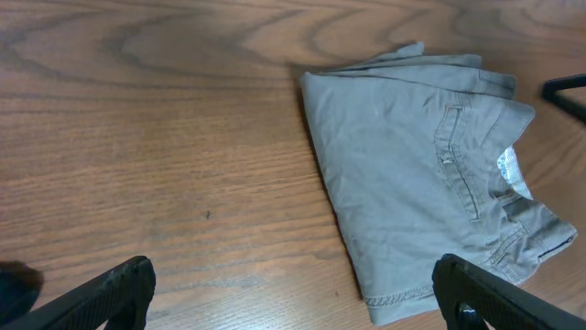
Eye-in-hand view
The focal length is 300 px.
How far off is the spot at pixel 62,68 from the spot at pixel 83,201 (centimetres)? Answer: 12.1
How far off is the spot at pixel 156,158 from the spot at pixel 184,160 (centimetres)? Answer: 2.5
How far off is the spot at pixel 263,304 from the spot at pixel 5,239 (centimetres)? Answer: 21.8
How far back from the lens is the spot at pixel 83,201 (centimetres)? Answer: 25.3
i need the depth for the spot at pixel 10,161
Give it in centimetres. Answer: 24.0
